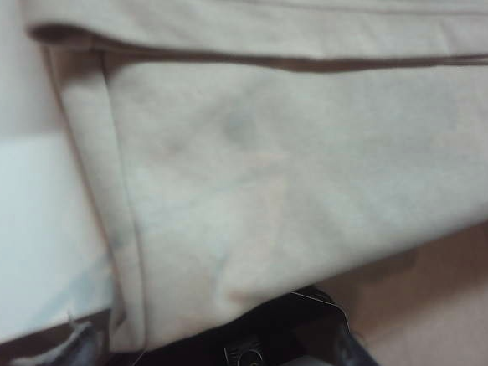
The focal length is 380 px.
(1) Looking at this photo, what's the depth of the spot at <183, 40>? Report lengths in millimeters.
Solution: 135 millimeters
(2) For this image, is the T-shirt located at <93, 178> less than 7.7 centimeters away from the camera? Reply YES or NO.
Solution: NO
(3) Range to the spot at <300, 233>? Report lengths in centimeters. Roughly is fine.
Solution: 14 centimeters
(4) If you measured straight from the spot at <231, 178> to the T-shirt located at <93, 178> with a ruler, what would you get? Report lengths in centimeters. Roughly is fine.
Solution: 5 centimeters
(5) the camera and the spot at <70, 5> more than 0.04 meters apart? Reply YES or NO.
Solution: YES
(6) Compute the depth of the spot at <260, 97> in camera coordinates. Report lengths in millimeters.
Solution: 147 millimeters
